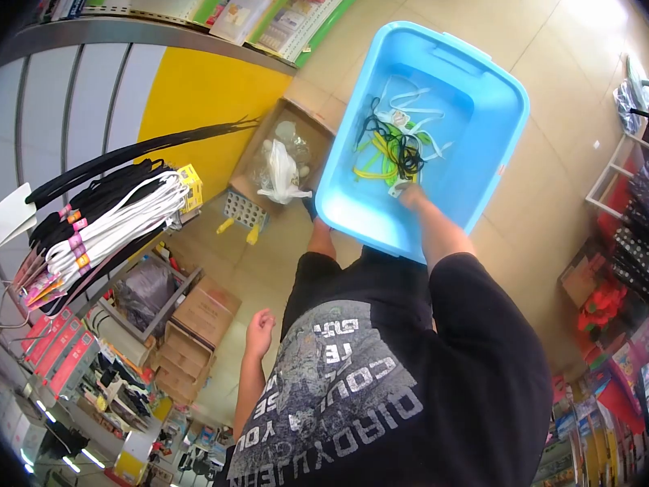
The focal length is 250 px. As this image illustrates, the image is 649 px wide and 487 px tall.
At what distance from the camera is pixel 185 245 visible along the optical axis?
172.4 cm

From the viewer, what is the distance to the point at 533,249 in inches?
62.36

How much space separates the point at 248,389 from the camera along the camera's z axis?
47.6 cm

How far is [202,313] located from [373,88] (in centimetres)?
174.3

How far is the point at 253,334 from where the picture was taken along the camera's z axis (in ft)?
1.827

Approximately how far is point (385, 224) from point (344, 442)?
541 millimetres

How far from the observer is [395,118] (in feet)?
1.998

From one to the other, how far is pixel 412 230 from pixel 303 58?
879mm

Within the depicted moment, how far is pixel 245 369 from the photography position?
498 millimetres

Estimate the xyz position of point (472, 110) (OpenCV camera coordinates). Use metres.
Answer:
(0.420, -0.384, 0.543)

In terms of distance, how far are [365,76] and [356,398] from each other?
0.490 meters

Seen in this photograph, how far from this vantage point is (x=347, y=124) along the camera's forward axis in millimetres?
433

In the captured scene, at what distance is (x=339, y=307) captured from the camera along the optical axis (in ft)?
1.367

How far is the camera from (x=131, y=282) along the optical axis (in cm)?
147.3

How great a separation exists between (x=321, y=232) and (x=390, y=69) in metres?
0.790

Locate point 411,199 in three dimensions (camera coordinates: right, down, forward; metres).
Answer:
(0.218, -0.110, 0.588)

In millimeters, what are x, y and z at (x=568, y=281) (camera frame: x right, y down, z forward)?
(1806, 283, 1153)

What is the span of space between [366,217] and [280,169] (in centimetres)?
55.9
